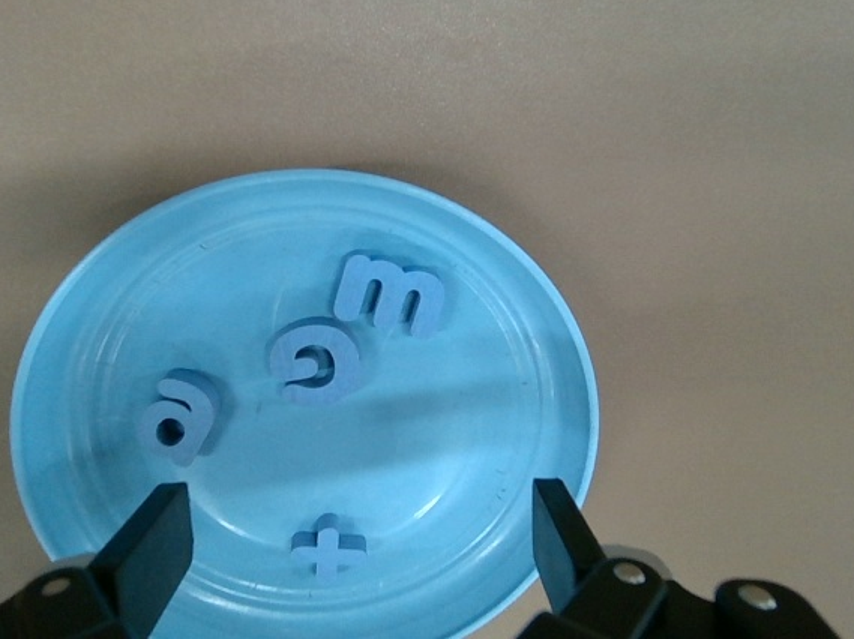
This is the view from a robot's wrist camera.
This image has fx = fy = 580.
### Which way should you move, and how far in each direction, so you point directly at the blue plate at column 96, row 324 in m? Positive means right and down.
(-0.088, -0.042)

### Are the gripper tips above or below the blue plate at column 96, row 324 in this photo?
below

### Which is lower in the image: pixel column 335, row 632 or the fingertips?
pixel column 335, row 632

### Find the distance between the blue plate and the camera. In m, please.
0.188

